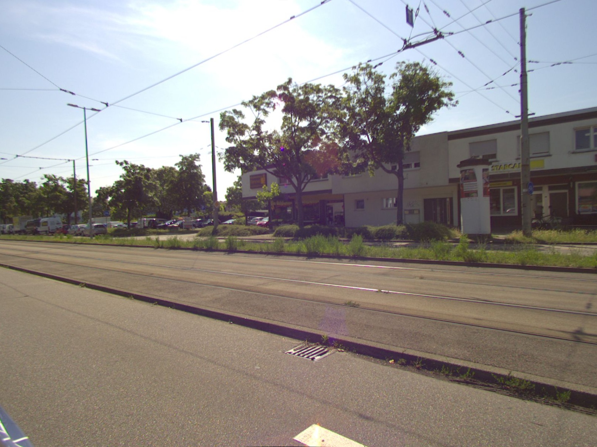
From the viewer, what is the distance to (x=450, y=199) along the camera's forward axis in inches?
1160

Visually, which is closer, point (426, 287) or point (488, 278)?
point (426, 287)

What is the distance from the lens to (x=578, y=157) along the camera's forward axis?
73.9ft

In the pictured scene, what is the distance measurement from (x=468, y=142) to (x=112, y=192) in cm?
4073

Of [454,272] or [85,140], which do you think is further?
[85,140]

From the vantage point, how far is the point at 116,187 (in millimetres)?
47329

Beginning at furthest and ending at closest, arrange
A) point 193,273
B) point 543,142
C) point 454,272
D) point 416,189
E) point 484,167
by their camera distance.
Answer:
1. point 416,189
2. point 543,142
3. point 484,167
4. point 193,273
5. point 454,272

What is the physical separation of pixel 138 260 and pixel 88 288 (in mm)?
5680

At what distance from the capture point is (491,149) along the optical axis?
25444 mm

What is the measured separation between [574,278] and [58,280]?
13.0 metres

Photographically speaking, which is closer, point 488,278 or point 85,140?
point 488,278

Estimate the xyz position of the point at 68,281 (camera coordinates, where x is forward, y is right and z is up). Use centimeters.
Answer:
(1003, -634, -156)

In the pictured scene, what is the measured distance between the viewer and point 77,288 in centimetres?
930

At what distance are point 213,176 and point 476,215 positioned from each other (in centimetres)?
2225

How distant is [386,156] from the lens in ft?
72.5

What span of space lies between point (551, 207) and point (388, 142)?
513 inches

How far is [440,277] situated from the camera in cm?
860

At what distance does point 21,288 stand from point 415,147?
85.3ft

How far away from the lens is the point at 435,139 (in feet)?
90.4

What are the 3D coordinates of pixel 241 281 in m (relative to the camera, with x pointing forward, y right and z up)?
(8.93, -1.39, -1.36)

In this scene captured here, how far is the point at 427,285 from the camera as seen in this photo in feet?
25.2

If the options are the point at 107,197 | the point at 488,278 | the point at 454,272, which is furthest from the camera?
the point at 107,197

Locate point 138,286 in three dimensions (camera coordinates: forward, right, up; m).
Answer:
(8.78, -3.83, -1.46)
